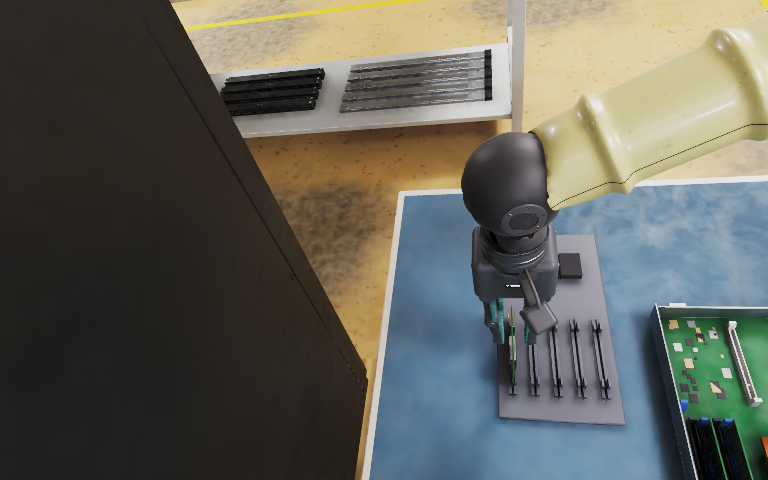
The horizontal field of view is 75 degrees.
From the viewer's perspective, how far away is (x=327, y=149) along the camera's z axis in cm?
235.5

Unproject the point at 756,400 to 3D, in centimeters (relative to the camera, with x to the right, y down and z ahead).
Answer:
(42.5, 18.3, 57.2)

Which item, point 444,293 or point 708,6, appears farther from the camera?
point 708,6

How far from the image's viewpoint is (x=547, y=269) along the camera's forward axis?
0.47 m

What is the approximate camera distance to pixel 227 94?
2313 mm

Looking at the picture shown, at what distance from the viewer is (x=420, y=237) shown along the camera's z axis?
0.84 meters

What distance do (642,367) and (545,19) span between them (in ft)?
8.12

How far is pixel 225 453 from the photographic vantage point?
0.67 metres

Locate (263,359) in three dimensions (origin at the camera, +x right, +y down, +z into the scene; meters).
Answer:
(-0.188, 0.187, 0.785)

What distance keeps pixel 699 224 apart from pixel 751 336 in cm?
18.9

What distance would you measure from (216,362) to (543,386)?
0.42m

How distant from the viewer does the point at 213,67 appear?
9.891 ft

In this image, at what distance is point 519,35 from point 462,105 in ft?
1.31

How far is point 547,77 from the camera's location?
2368 mm

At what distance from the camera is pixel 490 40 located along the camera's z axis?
2.64 meters

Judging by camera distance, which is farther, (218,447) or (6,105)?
(218,447)

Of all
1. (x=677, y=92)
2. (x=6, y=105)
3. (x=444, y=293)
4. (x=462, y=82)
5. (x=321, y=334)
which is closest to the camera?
(x=677, y=92)

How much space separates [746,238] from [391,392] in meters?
0.56

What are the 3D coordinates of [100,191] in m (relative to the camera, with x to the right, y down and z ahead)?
(-0.265, -0.045, 0.469)

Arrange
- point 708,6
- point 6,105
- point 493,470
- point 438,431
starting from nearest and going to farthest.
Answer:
point 6,105
point 493,470
point 438,431
point 708,6

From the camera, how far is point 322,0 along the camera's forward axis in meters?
3.27

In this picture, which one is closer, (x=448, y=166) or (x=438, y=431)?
(x=438, y=431)

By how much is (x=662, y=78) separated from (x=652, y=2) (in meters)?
2.75
